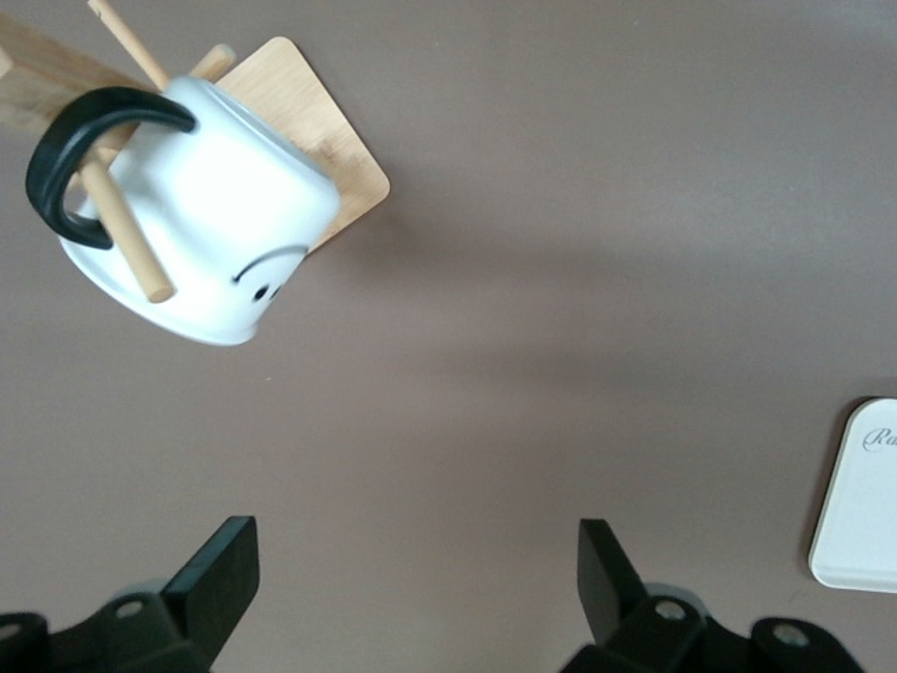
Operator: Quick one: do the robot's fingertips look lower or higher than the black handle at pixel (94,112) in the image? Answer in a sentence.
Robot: The robot's fingertips are lower in the image.
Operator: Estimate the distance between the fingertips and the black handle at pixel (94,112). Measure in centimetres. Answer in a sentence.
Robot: Measured at the fingertips, my distance to the black handle at pixel (94,112) is 18.3cm.
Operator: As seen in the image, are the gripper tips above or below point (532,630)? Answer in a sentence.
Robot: The gripper tips appear above point (532,630) in the image.
